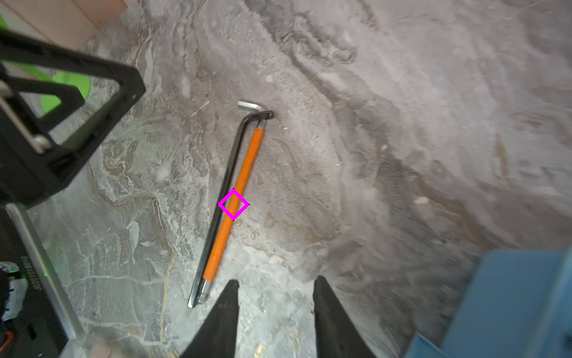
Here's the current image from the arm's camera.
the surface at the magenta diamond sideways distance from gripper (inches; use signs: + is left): +1.5
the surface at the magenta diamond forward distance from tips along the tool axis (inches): 4.5
